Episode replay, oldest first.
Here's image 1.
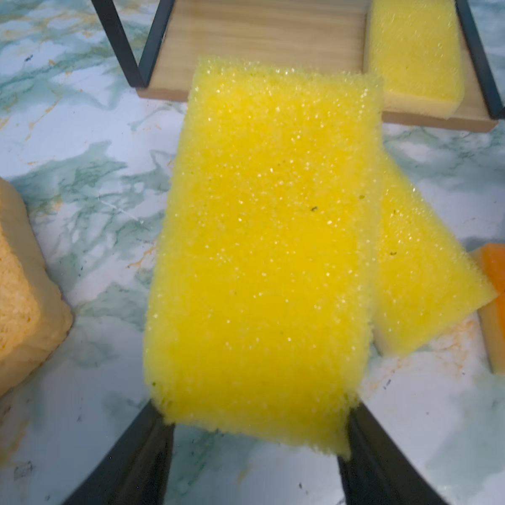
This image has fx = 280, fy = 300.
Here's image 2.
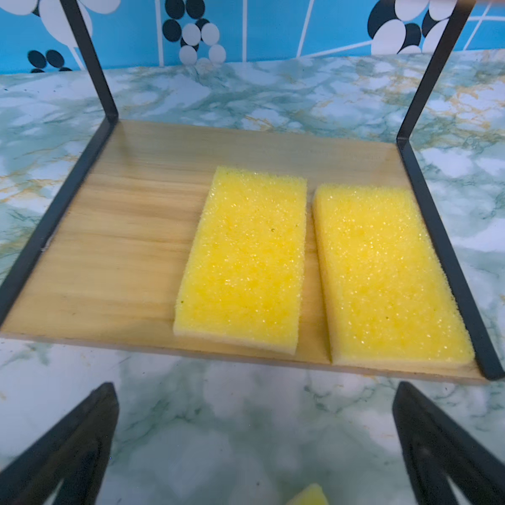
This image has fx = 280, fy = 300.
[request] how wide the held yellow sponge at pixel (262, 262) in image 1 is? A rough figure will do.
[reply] Around 7 cm.
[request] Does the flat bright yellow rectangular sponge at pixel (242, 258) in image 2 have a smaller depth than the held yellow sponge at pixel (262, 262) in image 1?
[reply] No.
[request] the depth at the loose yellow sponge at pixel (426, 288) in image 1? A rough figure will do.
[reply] Around 16 cm.
